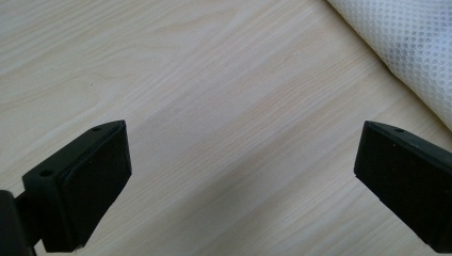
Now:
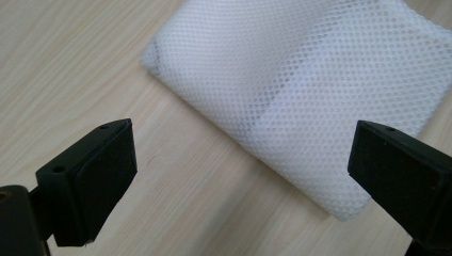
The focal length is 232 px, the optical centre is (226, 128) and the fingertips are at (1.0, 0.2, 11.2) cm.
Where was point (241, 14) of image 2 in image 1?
out of view
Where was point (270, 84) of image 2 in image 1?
[443, 16]
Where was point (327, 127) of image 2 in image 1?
out of view
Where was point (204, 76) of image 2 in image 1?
out of view
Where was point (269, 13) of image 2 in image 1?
out of view
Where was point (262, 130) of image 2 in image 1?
[419, 60]
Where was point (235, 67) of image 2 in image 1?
out of view
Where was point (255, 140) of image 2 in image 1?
[408, 69]
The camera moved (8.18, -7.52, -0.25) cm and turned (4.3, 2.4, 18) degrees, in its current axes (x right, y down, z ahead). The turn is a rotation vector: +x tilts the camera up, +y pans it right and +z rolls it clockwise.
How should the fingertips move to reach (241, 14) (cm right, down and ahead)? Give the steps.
In image 1: out of view, so can't triangulate
Depth by eye ≈ 20.7 cm
Right of the camera = (x - centre x) * depth / focal length = (241 - 226) * 20.7 / 232 = 1.3 cm
Down from the camera = (y - centre y) * depth / focal length = (14 - 128) * 20.7 / 232 = -10.2 cm
Offset = (right, down, depth) - fingertips = (1.3, -10.2, 20.7) - (1.0, 0.2, 11.2) = (0.3, -10.4, 9.5) cm
Would the fingertips close on that exact spot? no
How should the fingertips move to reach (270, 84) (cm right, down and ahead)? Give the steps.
In image 1: (443, 16)
Lens distortion: small
Without the rotation = (443, 16) rotated by (-4.3, -2.4, -18) degrees = (379, -15)
Shift in x = 379 - 270 = 109 px
Pixels from centre = 379 - 226 = 153 px
Depth = (focal length * move right - pixels from centre * move ahead) / shift = (232 * 8.18 - 153 * (-0.25)) / 109 = (1897.76 - (-38.25)) / 109 = 1936.01 / 109 = 17.8 cm
Right of the camera = (x - centre x) * depth / focal length = (270 - 226) * 17.8 / 232 = 3.4 cm
Down from the camera = (y - centre y) * depth / focal length = (84 - 128) * 17.8 / 232 = -3.4 cm
Offset = (right, down, depth) - fingertips = (3.4, -3.4, 17.8) - (1.0, 0.2, 11.2) = (2.4, -3.6, 6.6) cm
Would the fingertips close on that exact spot? no
